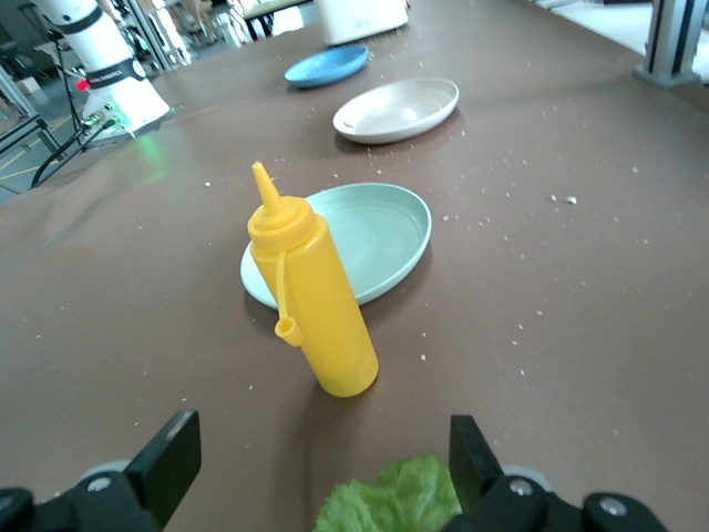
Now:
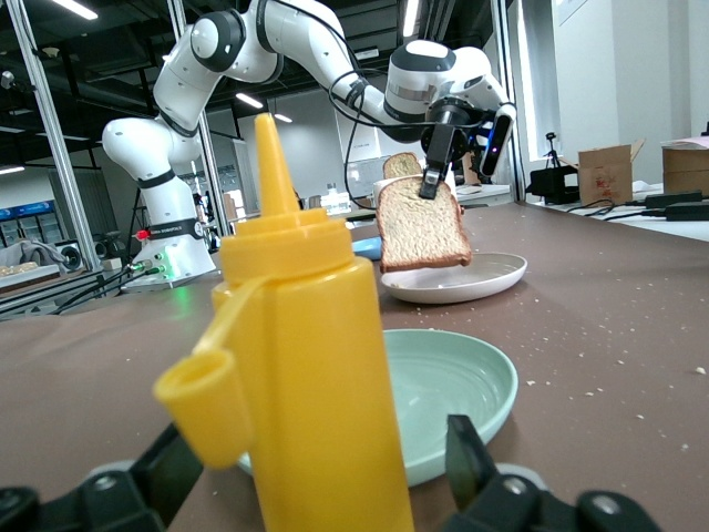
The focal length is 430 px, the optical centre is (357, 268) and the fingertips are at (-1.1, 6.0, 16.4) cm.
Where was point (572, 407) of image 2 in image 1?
[467, 235]
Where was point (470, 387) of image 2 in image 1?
[403, 226]
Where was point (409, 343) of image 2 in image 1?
[362, 194]
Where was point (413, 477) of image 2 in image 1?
[366, 298]
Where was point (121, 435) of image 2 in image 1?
[172, 290]
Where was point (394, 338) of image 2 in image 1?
[350, 192]
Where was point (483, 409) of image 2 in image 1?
[411, 243]
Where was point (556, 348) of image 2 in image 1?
[468, 185]
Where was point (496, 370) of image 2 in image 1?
[420, 214]
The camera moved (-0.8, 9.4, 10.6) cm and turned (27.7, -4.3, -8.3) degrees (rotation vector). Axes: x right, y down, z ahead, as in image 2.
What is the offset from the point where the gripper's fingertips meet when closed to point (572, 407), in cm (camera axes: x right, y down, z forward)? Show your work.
In image 1: (467, 235)
Lens distortion: small
Without the rotation = (467, 235) rotated by (-27.7, 4.3, 8.3) degrees = (503, 476)
Parallax in x = 503 - 572 = -69 px
Pixels from centre = 503 - 357 = 146 px
Depth = (focal length × move right - pixels from centre × move ahead) / parallax = (430 × (-0.8) - 146 × 10.6) / (-69) = (-344 - 1547.6) / (-69) = -1891.6 / (-69) = 27.4 cm
Right of the camera ≈ 13.8 cm
Down from the camera ≈ 9.0 cm
From the fingertips = (right, down, depth) - fingertips = (13.8, 9.0, 27.4) - (-1.1, 6.0, 16.4) = (14.9, 3.0, 11.0) cm
Would closing now pinch that exact spot? no
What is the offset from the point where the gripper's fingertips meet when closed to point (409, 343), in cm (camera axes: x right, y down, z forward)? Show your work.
In image 1: (362, 194)
Lens distortion: small
Without the rotation = (362, 194) rotated by (-27.7, 4.3, 8.3) degrees = (391, 411)
Parallax in y = 411 - 343 = 68 px
Pixels from centre = 411 - 268 = 143 px
Depth = (focal length × move down - pixels from centre × move ahead) / parallax = (430 × 9.4 - 143 × 10.6) / 68 = (4042 - 1515.8) / 68 = 2526.2 / 68 = 37.1 cm
Right of the camera = (x - centre x) × depth / focal length = (409 - 357) × 37.1 / 430 = 4.5 cm
Down from the camera = (y - centre y) × depth / focal length = (343 - 268) × 37.1 / 430 = 6.5 cm
From the fingertips = (right, down, depth) - fingertips = (4.5, 6.5, 37.1) - (-1.1, 6.0, 16.4) = (5.6, 0.5, 20.7) cm
Would closing now pinch that exact spot? no
